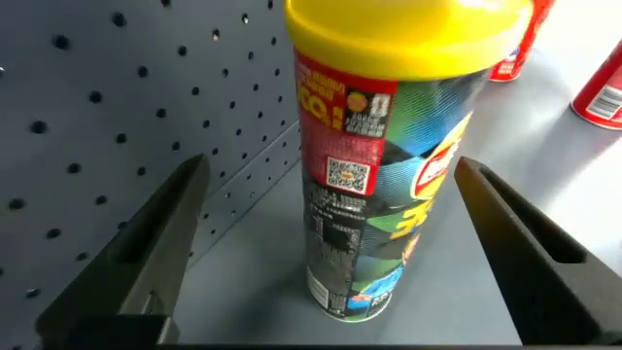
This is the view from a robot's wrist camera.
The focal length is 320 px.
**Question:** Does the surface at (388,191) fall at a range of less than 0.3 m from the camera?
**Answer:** yes

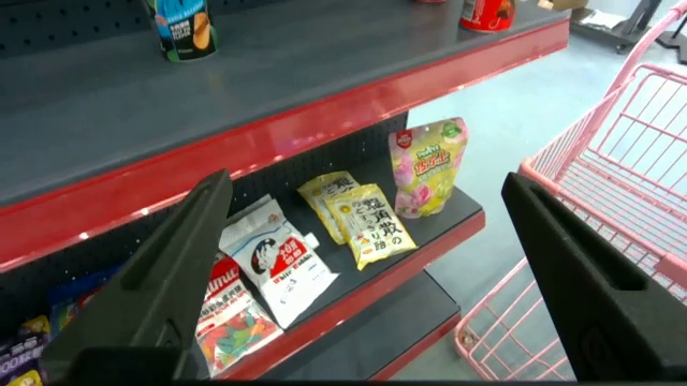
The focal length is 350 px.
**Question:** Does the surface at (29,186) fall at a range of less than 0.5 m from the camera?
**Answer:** yes

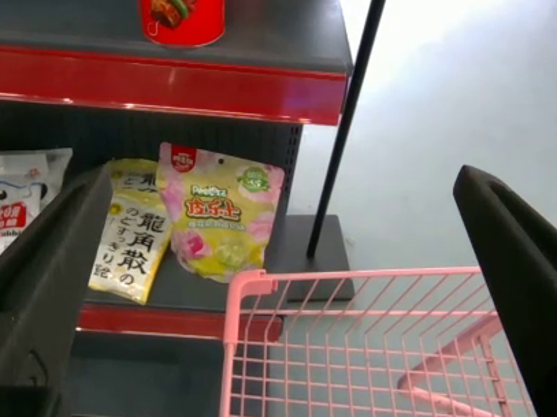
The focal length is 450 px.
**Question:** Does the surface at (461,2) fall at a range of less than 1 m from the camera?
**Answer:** no

